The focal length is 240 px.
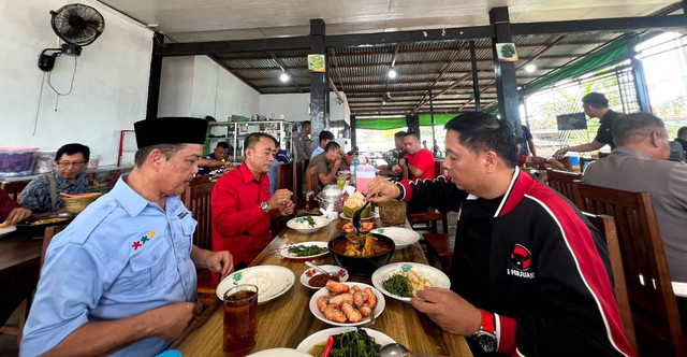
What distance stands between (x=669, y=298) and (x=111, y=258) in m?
2.32

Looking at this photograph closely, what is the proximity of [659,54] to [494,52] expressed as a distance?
14.5 ft

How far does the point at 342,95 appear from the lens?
10.5m

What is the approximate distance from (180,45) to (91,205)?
5.98m

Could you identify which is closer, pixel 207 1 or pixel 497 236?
pixel 497 236

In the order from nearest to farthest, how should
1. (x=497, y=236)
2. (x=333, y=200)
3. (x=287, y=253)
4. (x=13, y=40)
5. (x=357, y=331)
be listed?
(x=357, y=331) → (x=497, y=236) → (x=287, y=253) → (x=333, y=200) → (x=13, y=40)

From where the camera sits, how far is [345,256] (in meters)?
1.04

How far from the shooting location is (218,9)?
4555 mm

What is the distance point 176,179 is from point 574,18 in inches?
311

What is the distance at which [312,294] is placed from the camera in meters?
0.97

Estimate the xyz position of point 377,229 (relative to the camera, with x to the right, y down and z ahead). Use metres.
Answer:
(0.23, 0.35, 1.63)

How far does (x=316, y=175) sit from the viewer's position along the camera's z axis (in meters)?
3.25

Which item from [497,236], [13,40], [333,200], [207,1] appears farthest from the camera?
[207,1]

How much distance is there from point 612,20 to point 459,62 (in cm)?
326

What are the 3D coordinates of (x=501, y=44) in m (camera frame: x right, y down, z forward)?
(3.14, -2.65, 4.75)

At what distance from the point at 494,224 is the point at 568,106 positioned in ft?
38.0

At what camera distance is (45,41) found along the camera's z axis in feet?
11.6

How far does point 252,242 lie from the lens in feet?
6.46

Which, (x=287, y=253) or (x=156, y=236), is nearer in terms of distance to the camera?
(x=156, y=236)

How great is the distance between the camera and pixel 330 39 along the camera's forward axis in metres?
5.07

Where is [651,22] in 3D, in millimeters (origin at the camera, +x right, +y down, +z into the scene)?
(6108, -3102, 4762)

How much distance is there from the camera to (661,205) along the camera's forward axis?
1.40 metres
